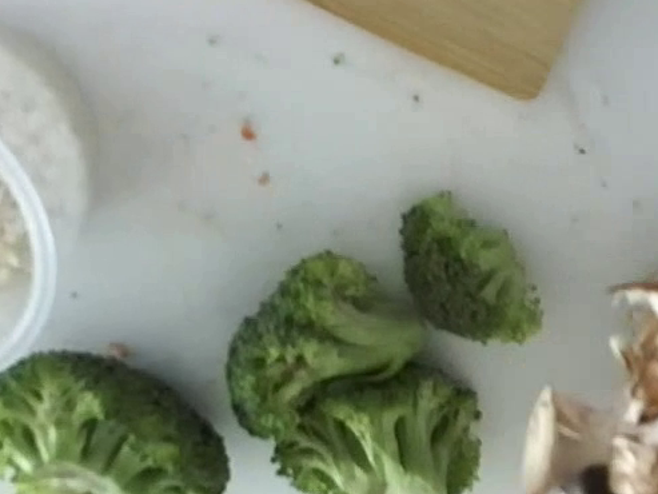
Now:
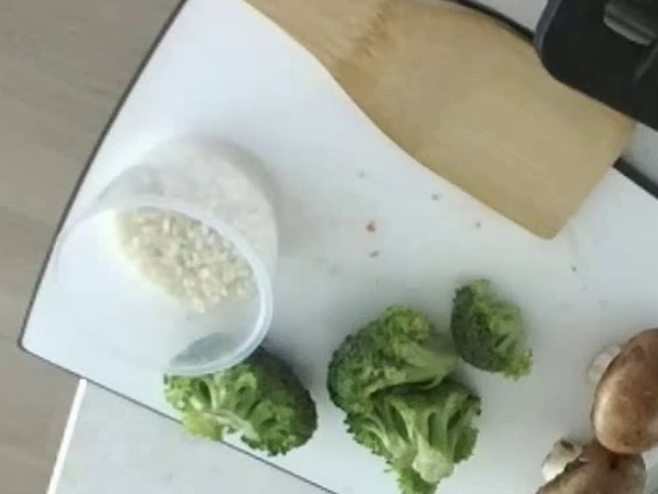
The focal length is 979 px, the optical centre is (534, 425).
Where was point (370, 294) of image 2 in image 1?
[271, 248]
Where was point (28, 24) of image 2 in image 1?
out of view
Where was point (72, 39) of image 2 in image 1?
hidden
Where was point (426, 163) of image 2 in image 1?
out of view
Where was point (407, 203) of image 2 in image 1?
[295, 78]
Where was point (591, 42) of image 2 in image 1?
out of view
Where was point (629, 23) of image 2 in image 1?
out of view
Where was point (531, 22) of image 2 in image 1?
out of view
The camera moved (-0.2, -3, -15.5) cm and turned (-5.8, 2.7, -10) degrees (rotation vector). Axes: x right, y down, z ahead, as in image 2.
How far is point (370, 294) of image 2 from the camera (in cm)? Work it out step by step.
Match in image 1: (271, 248)
Lens distortion: small
Without the rotation = (271, 248) rotated by (5.8, -2.7, 10) degrees = (259, 91)
Disparity in y = 91 − 294 = -203 px
Pixels from centre = 91 − 425 = -334 px
Depth = (focal length × move down − pixels from centre × move ahead) / disparity = (979 × (-3) − (-334) × (-15.5)) / (-203) = (-2937 − 5177) / (-203) = -8114 / (-203) = 40.0 cm
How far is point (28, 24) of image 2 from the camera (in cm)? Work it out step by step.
Match in image 1: out of view, so can't triangulate
Estimated depth ≈ 124.4 cm
